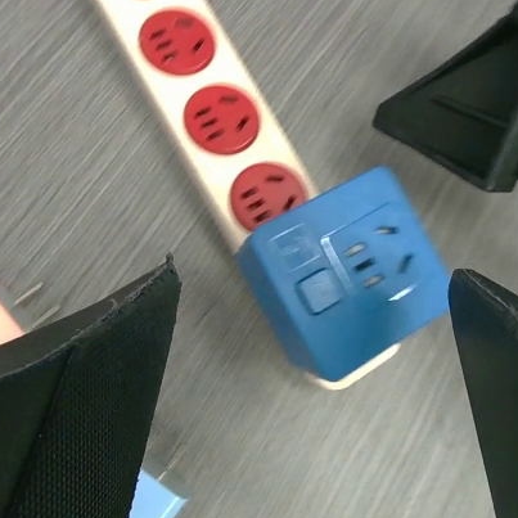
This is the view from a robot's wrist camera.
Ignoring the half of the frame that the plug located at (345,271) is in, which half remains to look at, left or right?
Left.

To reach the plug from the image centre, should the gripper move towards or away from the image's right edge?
Towards.

